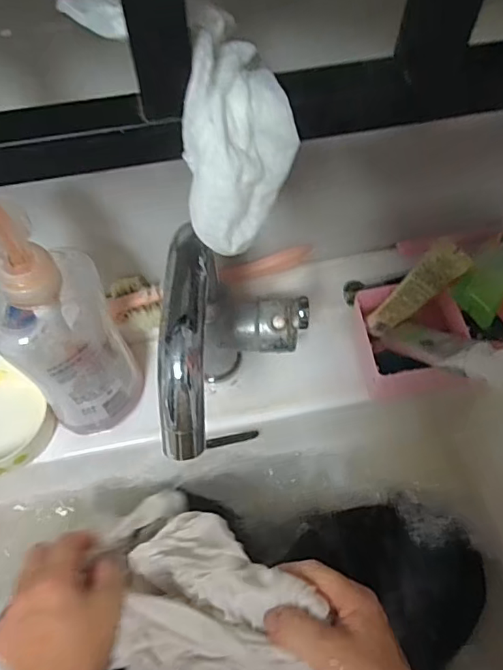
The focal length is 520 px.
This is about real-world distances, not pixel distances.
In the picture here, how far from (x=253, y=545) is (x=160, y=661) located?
0.160 metres

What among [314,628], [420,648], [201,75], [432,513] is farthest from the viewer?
[432,513]

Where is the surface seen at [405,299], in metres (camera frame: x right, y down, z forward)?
(0.131, -0.030, 0.443)

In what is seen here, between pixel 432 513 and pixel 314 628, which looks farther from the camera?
pixel 432 513

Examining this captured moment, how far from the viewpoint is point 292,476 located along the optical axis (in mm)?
519

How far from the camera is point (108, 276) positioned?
1.423 feet

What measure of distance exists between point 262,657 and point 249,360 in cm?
23.3

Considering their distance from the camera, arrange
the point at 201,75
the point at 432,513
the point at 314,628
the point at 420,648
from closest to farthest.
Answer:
1. the point at 201,75
2. the point at 314,628
3. the point at 420,648
4. the point at 432,513

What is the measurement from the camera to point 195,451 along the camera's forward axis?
28.2 centimetres

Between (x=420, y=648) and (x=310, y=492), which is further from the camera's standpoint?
(x=310, y=492)

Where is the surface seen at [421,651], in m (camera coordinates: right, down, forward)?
(0.145, 0.270, 0.444)

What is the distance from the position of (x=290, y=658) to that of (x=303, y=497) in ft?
0.631

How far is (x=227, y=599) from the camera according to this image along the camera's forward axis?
36.7 centimetres

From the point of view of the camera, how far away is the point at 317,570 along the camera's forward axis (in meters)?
0.366

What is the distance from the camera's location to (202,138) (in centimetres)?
18.4

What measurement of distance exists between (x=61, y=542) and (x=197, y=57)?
36.7cm

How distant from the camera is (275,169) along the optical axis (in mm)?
201

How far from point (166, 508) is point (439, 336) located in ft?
0.956

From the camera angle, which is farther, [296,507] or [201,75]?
[296,507]

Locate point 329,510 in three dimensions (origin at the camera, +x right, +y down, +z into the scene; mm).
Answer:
(77, 174, 517)

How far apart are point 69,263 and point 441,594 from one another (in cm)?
42.1

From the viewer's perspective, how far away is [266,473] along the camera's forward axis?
1.694ft

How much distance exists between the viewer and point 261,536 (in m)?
0.515
